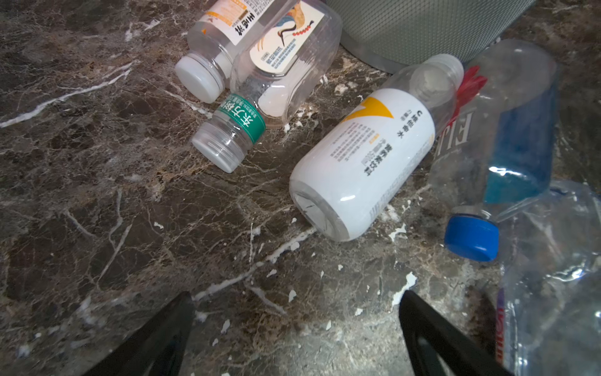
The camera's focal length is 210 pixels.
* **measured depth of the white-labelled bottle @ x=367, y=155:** 13 cm
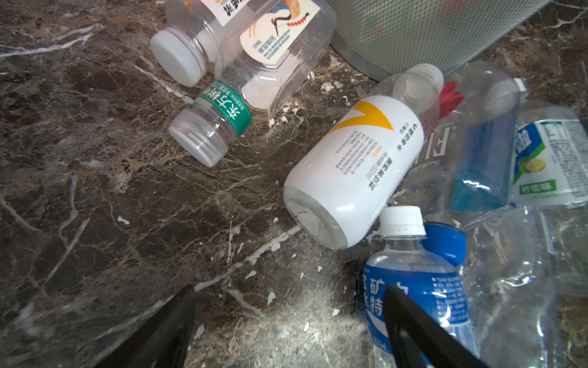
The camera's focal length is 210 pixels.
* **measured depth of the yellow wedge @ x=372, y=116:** 15 cm
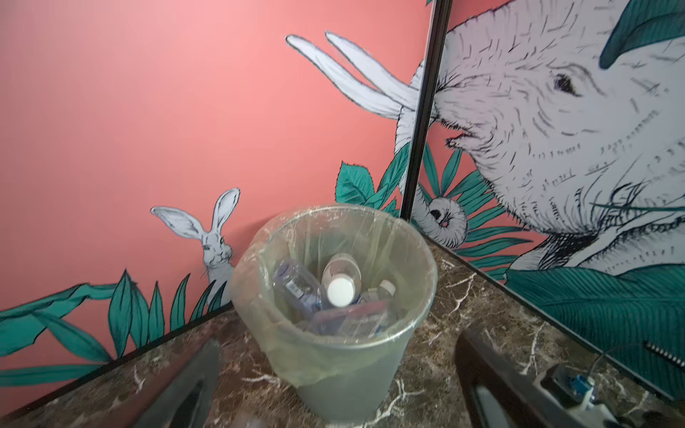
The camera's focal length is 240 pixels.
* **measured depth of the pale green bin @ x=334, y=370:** 28 cm
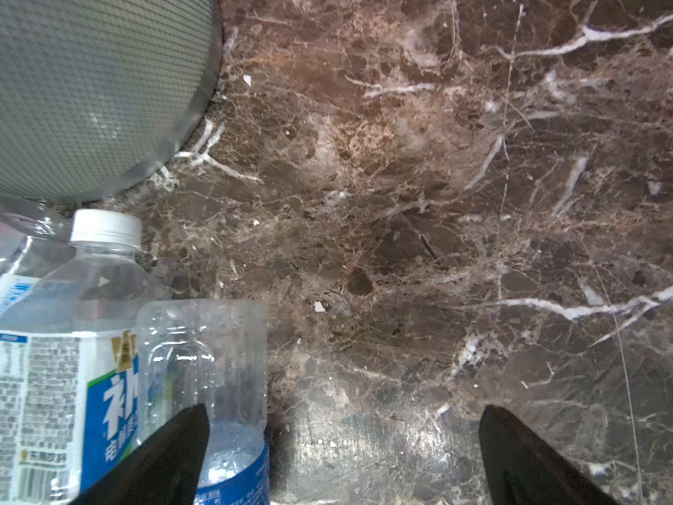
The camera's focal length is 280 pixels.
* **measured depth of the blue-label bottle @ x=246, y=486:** 13 cm
